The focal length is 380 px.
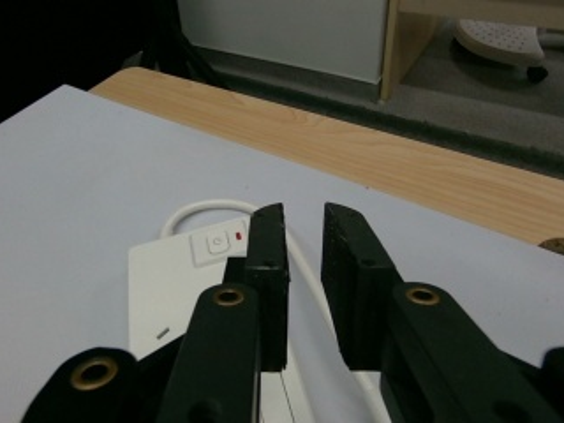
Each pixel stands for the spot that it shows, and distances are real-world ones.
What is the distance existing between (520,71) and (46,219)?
168.6 centimetres

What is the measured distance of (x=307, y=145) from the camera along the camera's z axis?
37.6 cm

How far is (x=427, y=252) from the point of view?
0.26 meters

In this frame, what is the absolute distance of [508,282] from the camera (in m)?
0.24

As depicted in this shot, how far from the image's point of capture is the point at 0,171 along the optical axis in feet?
1.18

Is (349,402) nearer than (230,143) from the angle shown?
Yes

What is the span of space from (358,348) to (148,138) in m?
0.34

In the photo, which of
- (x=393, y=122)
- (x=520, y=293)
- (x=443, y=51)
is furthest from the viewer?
(x=443, y=51)

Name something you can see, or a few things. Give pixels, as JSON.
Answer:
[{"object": "cable", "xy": [189, 212]}]

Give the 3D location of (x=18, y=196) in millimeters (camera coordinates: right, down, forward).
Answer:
(-237, -14, 335)

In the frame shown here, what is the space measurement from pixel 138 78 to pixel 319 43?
104.8 centimetres

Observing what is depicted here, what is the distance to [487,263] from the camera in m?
0.25

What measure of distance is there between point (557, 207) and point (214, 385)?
0.33m

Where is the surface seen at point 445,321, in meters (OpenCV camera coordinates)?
(0.027, 0.018, 0.064)

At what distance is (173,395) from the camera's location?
1.93 inches

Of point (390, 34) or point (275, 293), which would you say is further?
point (390, 34)

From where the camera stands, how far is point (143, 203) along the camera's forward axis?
1.025 ft

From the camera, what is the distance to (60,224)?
0.30 m
